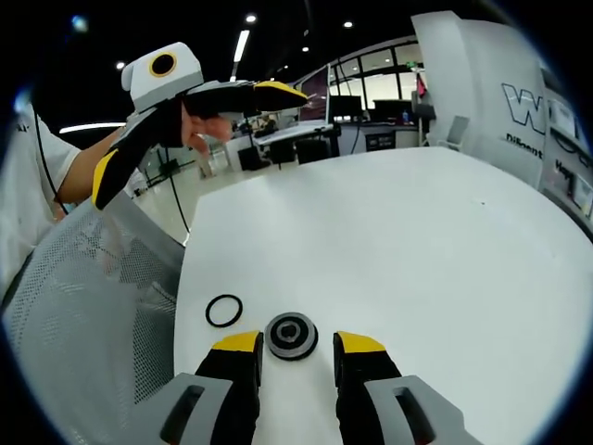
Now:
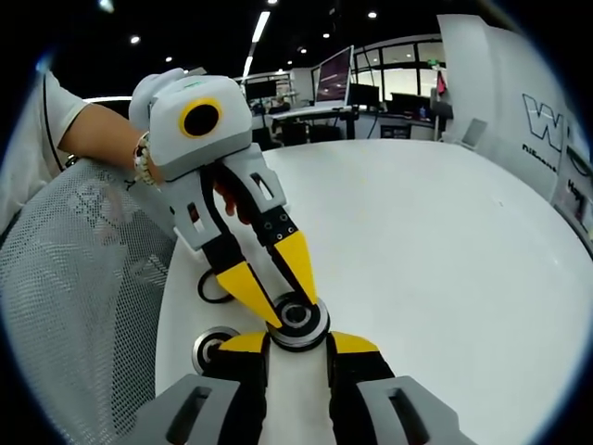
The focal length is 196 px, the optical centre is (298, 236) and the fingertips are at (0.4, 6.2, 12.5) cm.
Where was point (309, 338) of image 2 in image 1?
[301, 348]
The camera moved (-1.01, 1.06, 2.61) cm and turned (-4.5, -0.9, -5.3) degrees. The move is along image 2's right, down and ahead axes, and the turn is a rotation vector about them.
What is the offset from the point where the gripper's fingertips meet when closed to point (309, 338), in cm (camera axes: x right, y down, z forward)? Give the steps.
Match in image 1: (301, 348)
Lens distortion: too large to triangulate
Depth ≈ 10.9 cm
Right of the camera ≈ 0.6 cm
Down from the camera ≈ 6.2 cm
Offset = (right, down, depth) − fingertips = (0.6, 6.2, 10.9) − (0.4, 6.2, 12.5) = (0.2, 0.0, -1.6) cm
Would the fingertips close on that exact spot? yes
